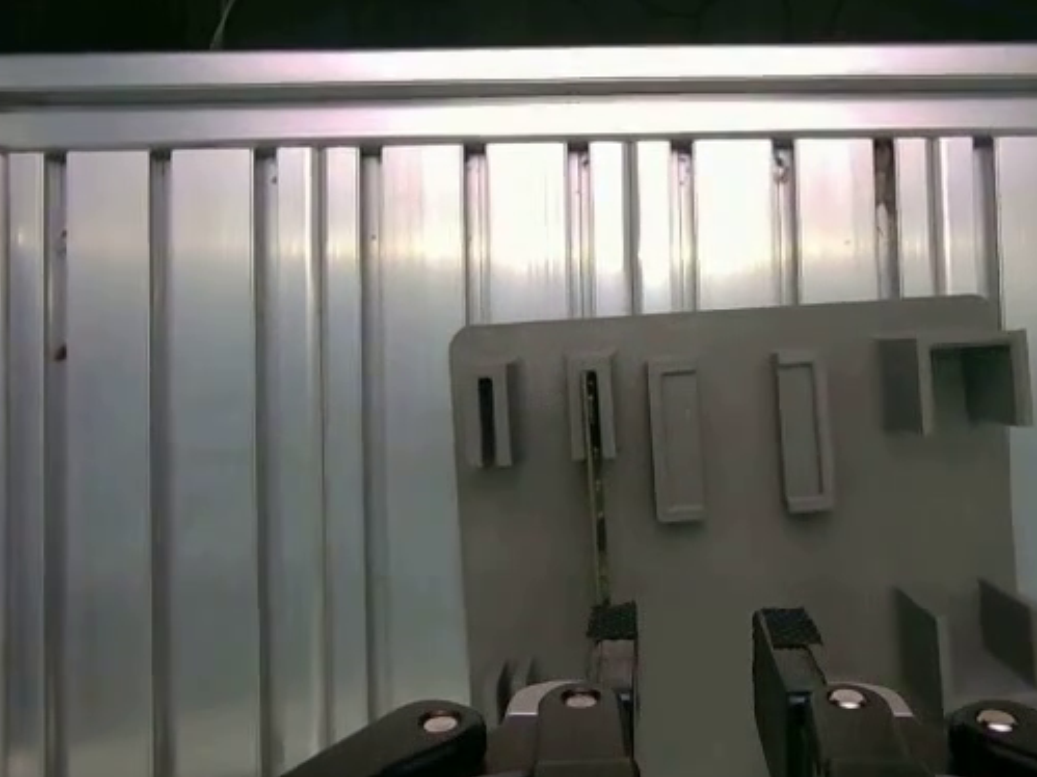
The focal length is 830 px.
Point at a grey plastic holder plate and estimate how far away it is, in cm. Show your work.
Pixel: (805, 456)
Edges: (464, 576), (1011, 541)
Size in pixels = sqrt((1011 - 464)^2 + (576 - 541)^2) = 548 px
Physical size ≈ 20.6 cm
Depth = focal length * physical size / size in pixels = 830 * 20.6 / 548 = 31.2 cm
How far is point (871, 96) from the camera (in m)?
0.327
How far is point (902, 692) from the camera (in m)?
0.305
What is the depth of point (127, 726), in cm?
30.4
